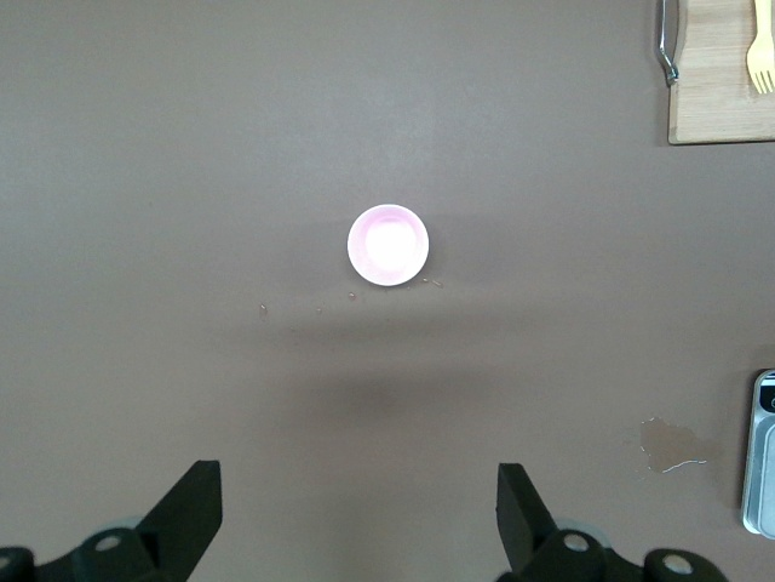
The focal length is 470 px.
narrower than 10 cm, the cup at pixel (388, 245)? yes
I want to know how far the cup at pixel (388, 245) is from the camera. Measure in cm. 51.6
